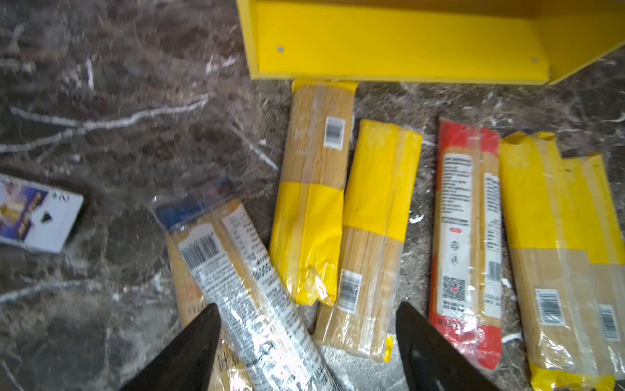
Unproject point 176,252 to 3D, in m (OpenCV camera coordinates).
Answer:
(-0.135, 0.061, 0.226)

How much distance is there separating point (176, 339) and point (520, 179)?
0.412 metres

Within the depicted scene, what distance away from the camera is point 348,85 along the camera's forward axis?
29.5 cm

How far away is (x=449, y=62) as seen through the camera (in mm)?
348

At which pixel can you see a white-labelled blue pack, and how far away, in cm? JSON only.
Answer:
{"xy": [243, 284], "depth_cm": 20.5}

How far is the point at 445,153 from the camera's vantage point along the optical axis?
29.9 centimetres

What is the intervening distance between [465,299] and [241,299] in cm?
24.8

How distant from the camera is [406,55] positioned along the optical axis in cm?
34.1

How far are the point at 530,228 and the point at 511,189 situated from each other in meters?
0.052

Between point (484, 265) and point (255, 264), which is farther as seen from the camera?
point (484, 265)

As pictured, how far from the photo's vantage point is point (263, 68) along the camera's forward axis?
0.303 meters

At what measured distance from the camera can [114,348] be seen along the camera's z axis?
22.7cm

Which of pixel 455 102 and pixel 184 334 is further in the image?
pixel 455 102

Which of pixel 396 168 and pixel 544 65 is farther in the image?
pixel 544 65

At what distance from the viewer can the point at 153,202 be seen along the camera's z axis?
260 mm

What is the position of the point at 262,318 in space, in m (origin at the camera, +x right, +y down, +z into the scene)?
(-0.041, 0.112, 0.203)

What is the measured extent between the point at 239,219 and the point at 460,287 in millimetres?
261

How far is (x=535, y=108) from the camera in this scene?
36.1cm
